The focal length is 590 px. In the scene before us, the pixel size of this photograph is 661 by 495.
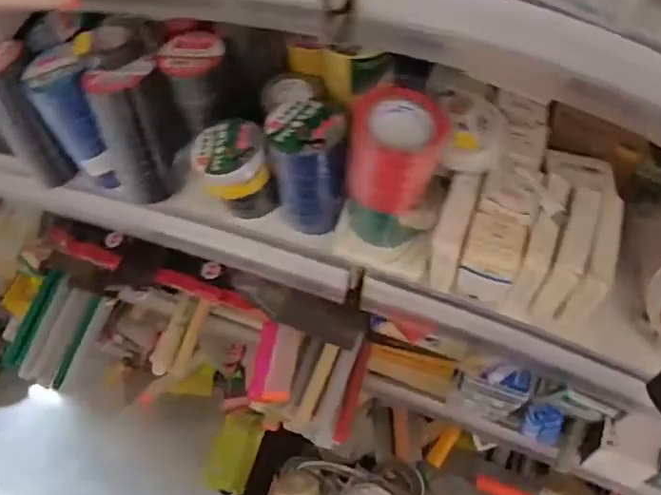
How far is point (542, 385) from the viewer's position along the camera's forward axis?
29.04 inches

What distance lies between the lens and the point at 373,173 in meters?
0.47

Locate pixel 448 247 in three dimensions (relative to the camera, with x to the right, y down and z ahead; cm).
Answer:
(10.0, -0.2, 49.1)

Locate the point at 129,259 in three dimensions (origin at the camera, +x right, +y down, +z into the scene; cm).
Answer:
(-29.2, 1.1, 82.2)

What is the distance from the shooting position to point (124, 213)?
641mm

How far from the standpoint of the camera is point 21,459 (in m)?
1.35

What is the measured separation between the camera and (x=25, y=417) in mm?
1359

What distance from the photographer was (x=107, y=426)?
1294 millimetres

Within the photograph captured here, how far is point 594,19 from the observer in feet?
0.81

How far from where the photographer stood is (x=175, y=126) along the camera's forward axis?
1.824 ft

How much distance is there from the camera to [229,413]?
3.909ft
